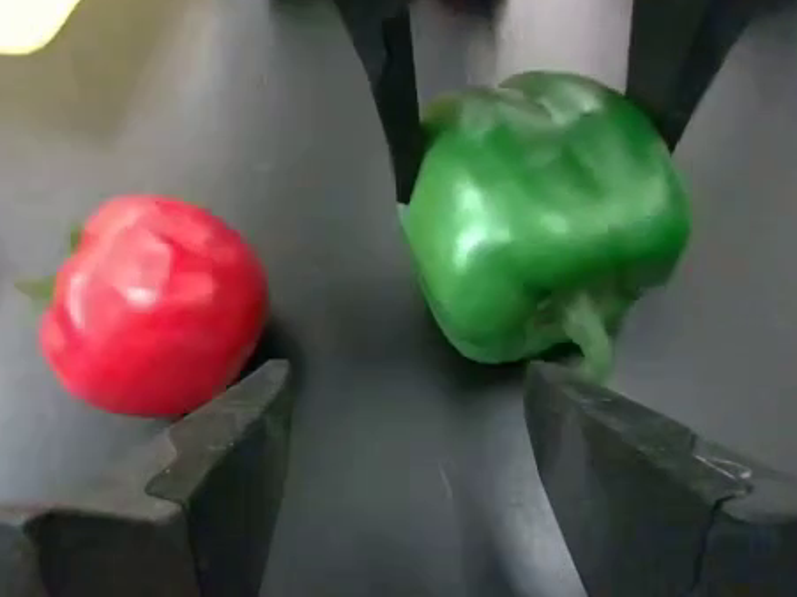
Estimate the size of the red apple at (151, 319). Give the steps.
Actual span ≈ 6.5 cm
Endpoints: (100, 408), (211, 215)
Apparent span = sqrt((211 - 100)^2 + (408 - 215)^2) = 223 px
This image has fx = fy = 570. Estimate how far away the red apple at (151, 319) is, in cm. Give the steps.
Depth = focal length * actual span / apparent span = 570 * 6.5 / 223 = 16.6 cm
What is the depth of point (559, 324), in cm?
15.3
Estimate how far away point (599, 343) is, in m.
0.152
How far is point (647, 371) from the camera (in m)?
0.186
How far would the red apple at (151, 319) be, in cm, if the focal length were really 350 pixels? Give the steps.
Depth = focal length * actual span / apparent span = 350 * 6.5 / 223 = 10.2 cm
